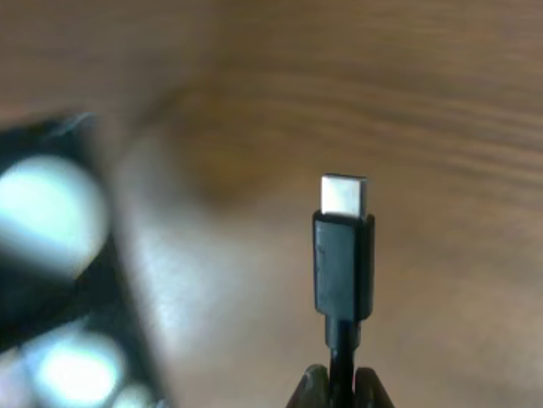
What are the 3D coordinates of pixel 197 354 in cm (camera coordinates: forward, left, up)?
(36.5, 5.2, -11.0)

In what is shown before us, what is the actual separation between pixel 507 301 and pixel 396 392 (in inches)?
3.69

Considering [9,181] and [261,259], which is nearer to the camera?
[9,181]

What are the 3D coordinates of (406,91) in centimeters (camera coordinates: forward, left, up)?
(26.4, -7.6, 6.3)

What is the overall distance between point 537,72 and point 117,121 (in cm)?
27.6

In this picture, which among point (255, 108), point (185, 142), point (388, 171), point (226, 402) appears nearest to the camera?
point (388, 171)

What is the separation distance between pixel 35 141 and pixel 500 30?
9.04 inches

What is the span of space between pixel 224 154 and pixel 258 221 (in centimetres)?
4.9

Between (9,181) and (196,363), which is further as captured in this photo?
(196,363)

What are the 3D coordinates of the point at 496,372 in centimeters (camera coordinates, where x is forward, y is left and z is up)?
(26.5, -13.1, -9.9)

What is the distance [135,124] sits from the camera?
0.356 m

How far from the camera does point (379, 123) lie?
274mm

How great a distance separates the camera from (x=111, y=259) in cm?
23.3

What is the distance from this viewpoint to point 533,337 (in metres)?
0.252

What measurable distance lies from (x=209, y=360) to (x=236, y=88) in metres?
0.194

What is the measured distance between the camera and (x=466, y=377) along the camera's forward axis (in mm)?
274

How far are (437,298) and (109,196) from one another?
0.185 meters

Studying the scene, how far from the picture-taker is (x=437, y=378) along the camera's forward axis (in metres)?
0.282

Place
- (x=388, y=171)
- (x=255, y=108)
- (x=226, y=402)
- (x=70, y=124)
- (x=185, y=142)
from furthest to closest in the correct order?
(x=226, y=402)
(x=185, y=142)
(x=255, y=108)
(x=388, y=171)
(x=70, y=124)

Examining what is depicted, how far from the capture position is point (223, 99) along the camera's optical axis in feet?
1.049

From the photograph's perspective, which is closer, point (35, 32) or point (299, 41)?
point (299, 41)

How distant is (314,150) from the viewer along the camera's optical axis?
0.296 m

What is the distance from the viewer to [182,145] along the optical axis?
34.0 cm
